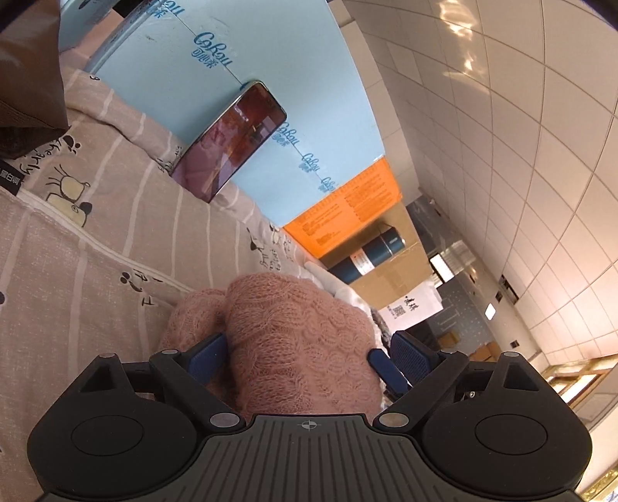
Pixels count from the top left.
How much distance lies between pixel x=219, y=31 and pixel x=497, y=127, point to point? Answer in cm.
Around 302.4 cm
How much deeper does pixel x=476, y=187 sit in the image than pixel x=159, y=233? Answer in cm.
Around 338.7 cm
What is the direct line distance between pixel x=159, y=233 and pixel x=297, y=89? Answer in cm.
Around 24.3 cm
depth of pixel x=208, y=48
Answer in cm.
Around 21.7 cm
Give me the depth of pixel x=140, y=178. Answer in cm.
Around 22.8 cm
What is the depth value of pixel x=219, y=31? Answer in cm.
Around 20.5 cm
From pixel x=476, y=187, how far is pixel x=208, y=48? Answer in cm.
Around 433.1 cm
